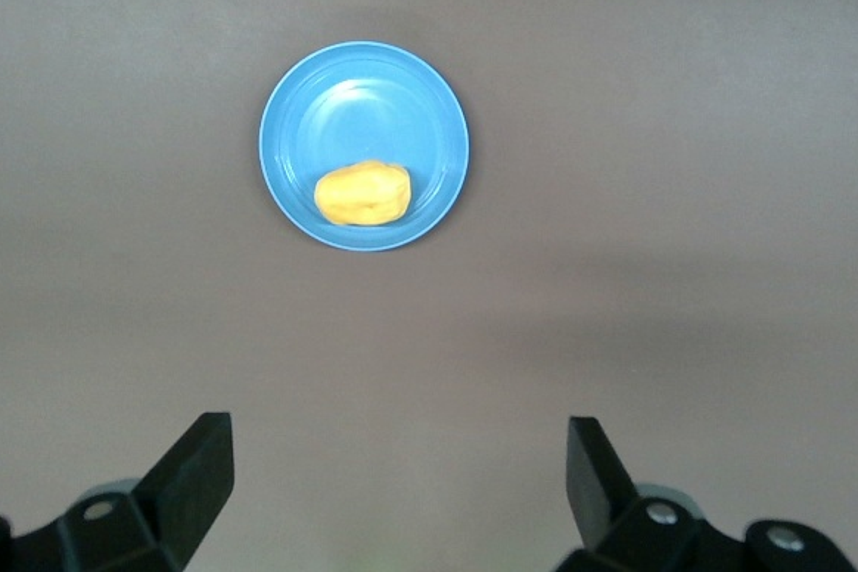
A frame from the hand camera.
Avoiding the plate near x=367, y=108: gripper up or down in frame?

down

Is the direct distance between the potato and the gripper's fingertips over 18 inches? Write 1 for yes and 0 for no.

0

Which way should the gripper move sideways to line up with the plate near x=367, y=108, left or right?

left

